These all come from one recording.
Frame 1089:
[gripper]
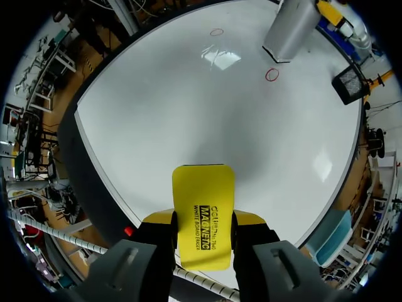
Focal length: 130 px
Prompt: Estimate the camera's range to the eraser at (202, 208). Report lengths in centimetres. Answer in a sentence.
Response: From the look of it, the eraser at (202, 208) is 9.2 cm from the camera.

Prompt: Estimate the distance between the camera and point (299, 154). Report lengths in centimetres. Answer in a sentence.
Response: The distance between the camera and point (299, 154) comes out to 17.4 cm.

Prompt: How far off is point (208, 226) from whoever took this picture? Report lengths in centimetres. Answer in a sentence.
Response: From the viewpoint of this photo, point (208, 226) is 9.0 cm away.

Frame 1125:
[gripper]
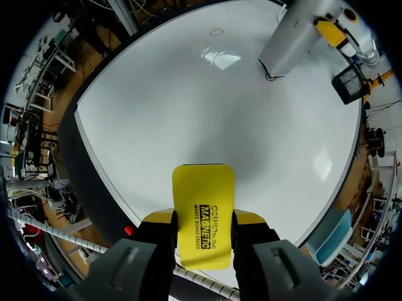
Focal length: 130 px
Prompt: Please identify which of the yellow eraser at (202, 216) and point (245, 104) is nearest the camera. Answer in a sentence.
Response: From the camera's viewpoint, the closer of the yellow eraser at (202, 216) and point (245, 104) is the yellow eraser at (202, 216).

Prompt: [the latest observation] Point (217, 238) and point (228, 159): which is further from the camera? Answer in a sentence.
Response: Of point (217, 238) and point (228, 159), the camera is farther from point (228, 159).

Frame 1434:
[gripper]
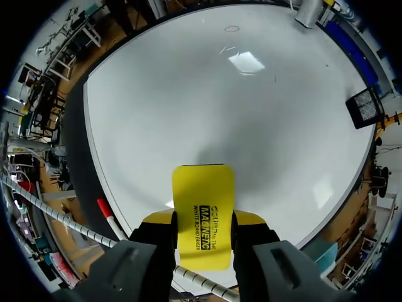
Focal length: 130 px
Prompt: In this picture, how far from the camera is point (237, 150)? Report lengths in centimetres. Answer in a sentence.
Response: Point (237, 150) lies at roughly 16.5 cm from the camera.

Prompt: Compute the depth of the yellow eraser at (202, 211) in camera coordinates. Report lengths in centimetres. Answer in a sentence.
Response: The yellow eraser at (202, 211) is at a depth of 9.3 cm.

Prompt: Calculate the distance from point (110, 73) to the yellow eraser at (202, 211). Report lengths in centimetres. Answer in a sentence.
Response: Point (110, 73) and the yellow eraser at (202, 211) sit about 32.7 cm from each other.

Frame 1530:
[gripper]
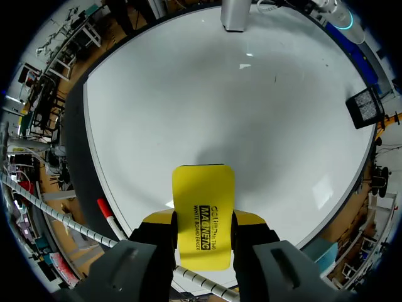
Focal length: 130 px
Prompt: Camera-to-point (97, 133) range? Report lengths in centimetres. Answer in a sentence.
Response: In this image, the depth of point (97, 133) is roughly 18.8 cm.

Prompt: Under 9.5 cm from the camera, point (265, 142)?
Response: No.

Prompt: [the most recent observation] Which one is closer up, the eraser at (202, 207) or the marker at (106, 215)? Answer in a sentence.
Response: Between the eraser at (202, 207) and the marker at (106, 215), the lens is nearest to the eraser.

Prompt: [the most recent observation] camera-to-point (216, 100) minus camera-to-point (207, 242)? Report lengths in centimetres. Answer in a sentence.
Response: The distance from the camera to point (216, 100) minus the distance to point (207, 242) comes out to 8.0 cm.

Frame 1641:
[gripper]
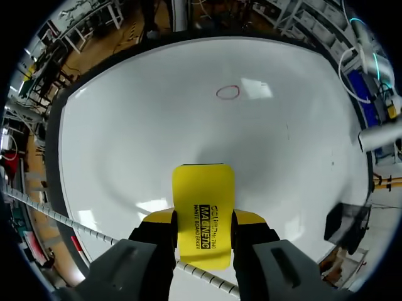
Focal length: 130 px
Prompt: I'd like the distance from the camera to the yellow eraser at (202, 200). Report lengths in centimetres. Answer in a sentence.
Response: The scene depth at the yellow eraser at (202, 200) is 9.0 cm.

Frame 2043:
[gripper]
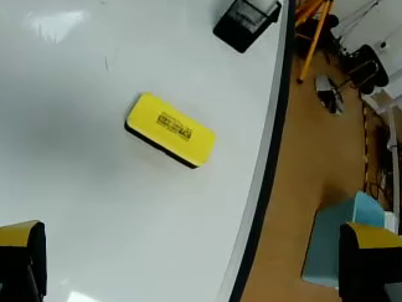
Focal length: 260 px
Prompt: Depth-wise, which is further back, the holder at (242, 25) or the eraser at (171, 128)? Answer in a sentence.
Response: Between the eraser at (171, 128) and the holder at (242, 25), the one that lies farther from the camera is the holder.

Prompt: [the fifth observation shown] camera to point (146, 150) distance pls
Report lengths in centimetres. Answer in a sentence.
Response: The camera sees point (146, 150) at a depth of 16.9 cm.

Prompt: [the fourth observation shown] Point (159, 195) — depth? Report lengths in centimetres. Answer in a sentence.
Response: The distance between the camera and point (159, 195) comes out to 16.7 cm.

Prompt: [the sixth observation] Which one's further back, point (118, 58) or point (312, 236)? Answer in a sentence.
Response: Depth comparison of point (118, 58) and point (312, 236): the farther is point (312, 236).

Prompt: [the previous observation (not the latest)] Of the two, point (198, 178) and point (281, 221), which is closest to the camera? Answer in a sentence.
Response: Comparing point (198, 178) with point (281, 221), the nearer to the camera is point (198, 178).

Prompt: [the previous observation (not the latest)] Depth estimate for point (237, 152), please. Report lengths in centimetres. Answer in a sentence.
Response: The z-distance from the camera to point (237, 152) is 17.3 cm.

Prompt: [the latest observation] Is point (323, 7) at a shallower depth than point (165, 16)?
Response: No.

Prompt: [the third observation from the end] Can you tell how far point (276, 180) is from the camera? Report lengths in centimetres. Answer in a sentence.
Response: Relative to the camera, point (276, 180) sits at a depth of 15.7 cm.

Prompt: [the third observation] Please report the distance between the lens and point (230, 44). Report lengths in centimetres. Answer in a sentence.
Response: Point (230, 44) appears at a camera distance of 18.3 cm.

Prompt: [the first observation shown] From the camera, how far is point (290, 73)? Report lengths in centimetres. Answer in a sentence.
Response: The camera sees point (290, 73) at a depth of 18.5 cm.

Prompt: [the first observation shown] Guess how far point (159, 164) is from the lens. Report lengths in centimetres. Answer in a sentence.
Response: The scene depth at point (159, 164) is 18.5 cm.

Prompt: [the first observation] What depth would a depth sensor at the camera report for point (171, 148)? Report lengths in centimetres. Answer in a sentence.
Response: From the look of it, point (171, 148) is 18.5 cm from the camera.

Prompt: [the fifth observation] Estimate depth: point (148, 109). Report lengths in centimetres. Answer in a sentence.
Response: The distance from the camera to point (148, 109) is 17.8 cm.

